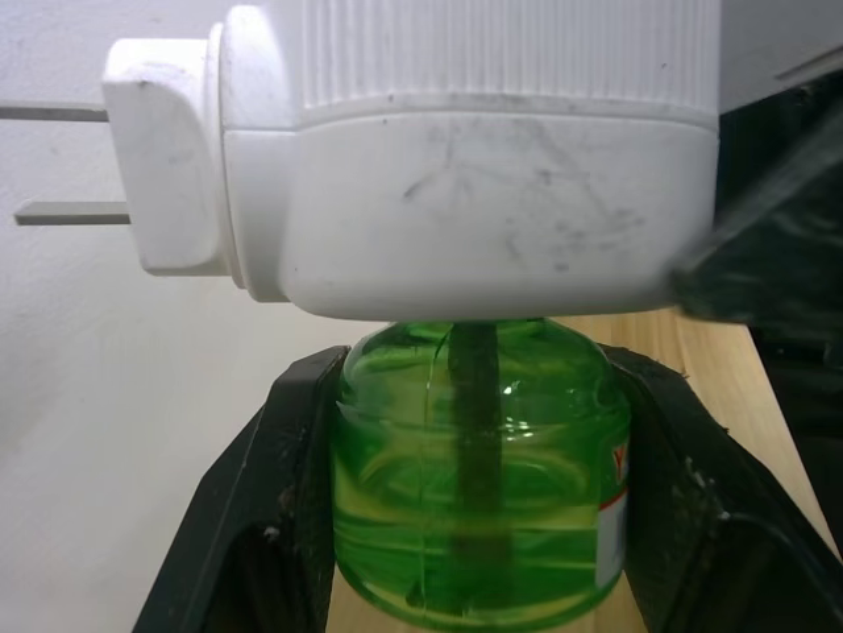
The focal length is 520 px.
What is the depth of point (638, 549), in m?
0.070
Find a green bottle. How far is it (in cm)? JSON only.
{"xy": [481, 434], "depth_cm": 6.4}
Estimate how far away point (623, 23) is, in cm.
5.3
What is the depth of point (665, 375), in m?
0.076
